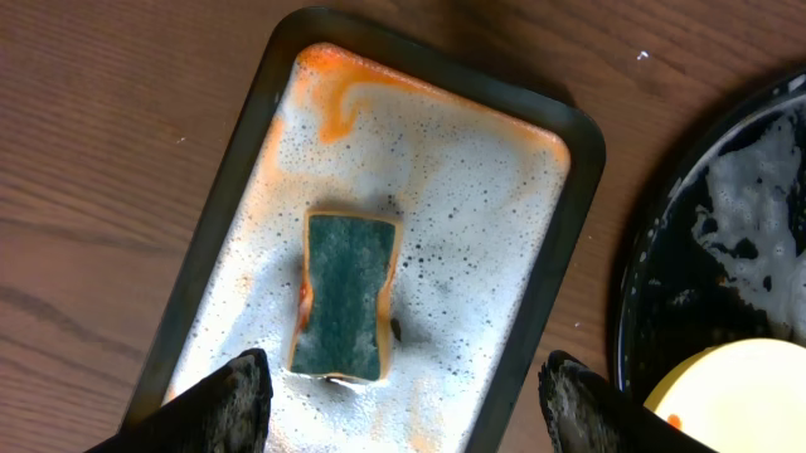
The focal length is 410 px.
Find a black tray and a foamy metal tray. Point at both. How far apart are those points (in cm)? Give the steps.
Black tray: pixel (311, 25), depth: about 24.1 cm
Foamy metal tray: pixel (382, 132), depth: about 24.5 cm
Difference across the image: about 7.6 cm
Depth difference = 24.5 - 24.1 = 0.4 cm
Straight-line distance = sqrt(difference across the image^2 + depth difference^2) = sqrt(7.6^2 + 0.4^2) = 7.6 cm
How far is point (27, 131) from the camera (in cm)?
24.2
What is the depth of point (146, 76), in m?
0.246
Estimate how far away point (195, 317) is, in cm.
23.7
